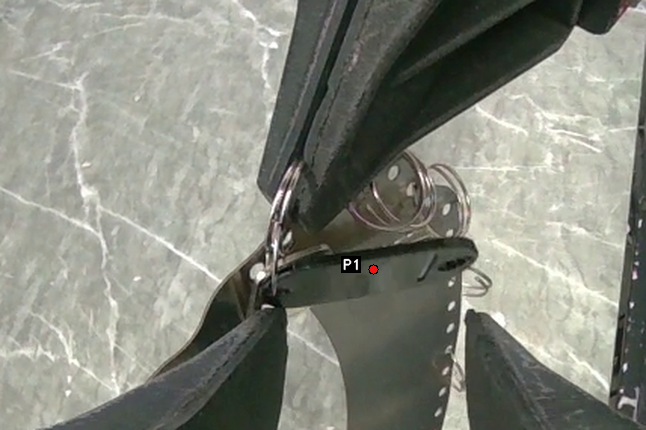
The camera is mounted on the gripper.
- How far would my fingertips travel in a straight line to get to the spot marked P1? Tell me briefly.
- Close to 0.013 m.
